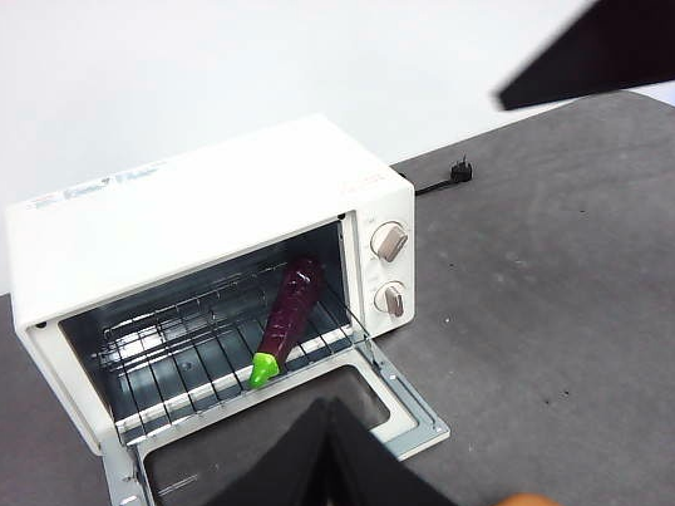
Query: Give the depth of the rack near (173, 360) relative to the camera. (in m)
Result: The camera is 0.636 metres from the rack near (173, 360).
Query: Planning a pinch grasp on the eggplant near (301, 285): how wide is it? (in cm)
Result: Somewhere near 3.5 centimetres.
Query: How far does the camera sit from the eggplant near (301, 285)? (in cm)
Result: About 57.1 centimetres.
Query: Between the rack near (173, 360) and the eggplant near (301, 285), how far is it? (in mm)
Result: roughly 179 millimetres
